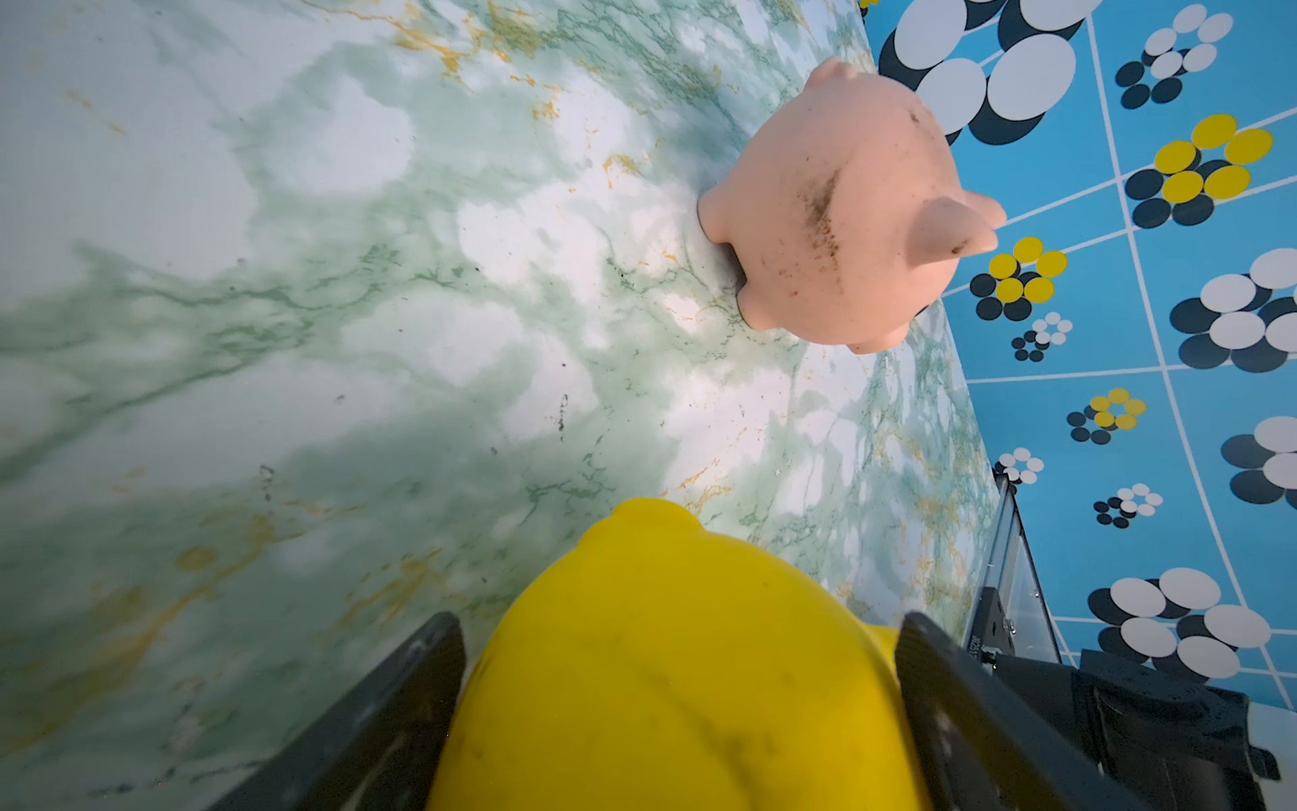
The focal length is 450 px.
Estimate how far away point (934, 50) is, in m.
0.557
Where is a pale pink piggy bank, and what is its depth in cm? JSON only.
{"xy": [848, 221], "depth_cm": 17.8}
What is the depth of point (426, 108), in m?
0.131
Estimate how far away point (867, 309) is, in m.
0.194
